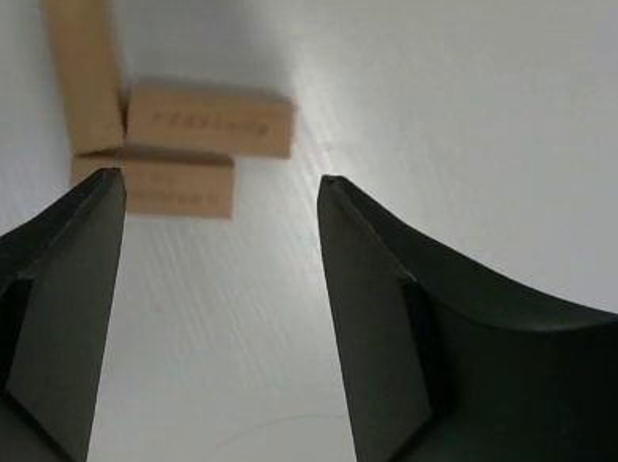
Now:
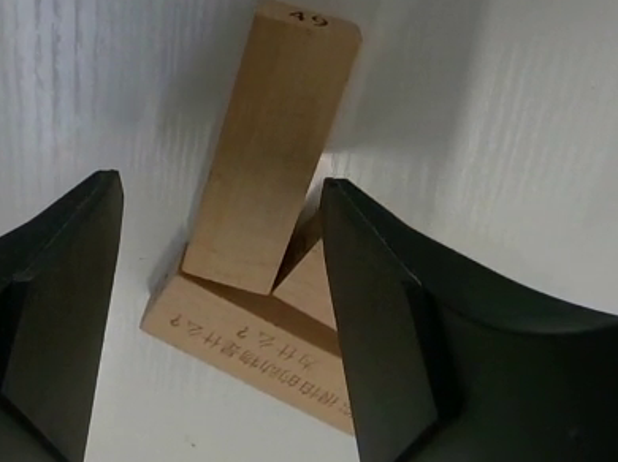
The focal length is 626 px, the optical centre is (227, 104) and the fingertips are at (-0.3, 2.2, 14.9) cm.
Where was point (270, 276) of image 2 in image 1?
[120, 130]
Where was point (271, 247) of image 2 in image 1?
[109, 113]
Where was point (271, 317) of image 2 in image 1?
[137, 159]
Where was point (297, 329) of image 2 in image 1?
[154, 161]
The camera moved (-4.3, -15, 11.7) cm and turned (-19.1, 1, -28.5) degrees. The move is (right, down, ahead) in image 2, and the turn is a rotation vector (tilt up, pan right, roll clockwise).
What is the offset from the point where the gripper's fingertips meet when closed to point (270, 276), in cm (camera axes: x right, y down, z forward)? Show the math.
Same point in image 1: (120, 130)
Lens distortion: small
Without the rotation = (120, 130) rotated by (19.1, -1, 28.5) degrees = (157, -137)
Shift in y = -137 − 276 = -413 px
Pixels from centre = -137 − 104 = -241 px
Depth = (focal length × move down − pixels from centre × move ahead) / shift = (626 × (-15) − (-241) × 11.7) / (-413) = (-9390 − (-2819.7)) / (-413) = -6570.3 / (-413) = 15.9 cm
Right of the camera = (x − centre x) × depth / focal length = (270 − 227) × 15.9 / 626 = 1.1 cm
Down from the camera = (y − centre y) × depth / focal length = (276 − 104) × 15.9 / 626 = 4.4 cm
From the fingertips = (right, down, depth) − fingertips = (1.1, 4.4, 15.9) − (-0.3, 2.2, 14.9) = (1.4, 2.2, 1.0) cm
Between the fingers? no
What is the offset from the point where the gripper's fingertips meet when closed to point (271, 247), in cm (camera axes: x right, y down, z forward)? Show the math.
Same point in image 1: (109, 113)
Lens distortion: small
Without the rotation = (109, 113) rotated by (19.1, -1, 28.5) degrees = (154, -160)
Shift in y = -160 − 247 = -407 px
Pixels from centre = -160 − 104 = -264 px
Depth = (focal length × move down − pixels from centre × move ahead) / shift = (626 × (-15) − (-264) × 11.7) / (-407) = (-9390 − (-3088.8)) / (-407) = -6301.2 / (-407) = 15.5 cm
Right of the camera = (x − centre x) × depth / focal length = (271 − 227) × 15.5 / 626 = 1.1 cm
Down from the camera = (y − centre y) × depth / focal length = (247 − 104) × 15.5 / 626 = 3.5 cm
From the fingertips = (right, down, depth) − fingertips = (1.1, 3.5, 15.5) − (-0.3, 2.2, 14.9) = (1.4, 1.3, 0.6) cm
Between the fingers? maybe
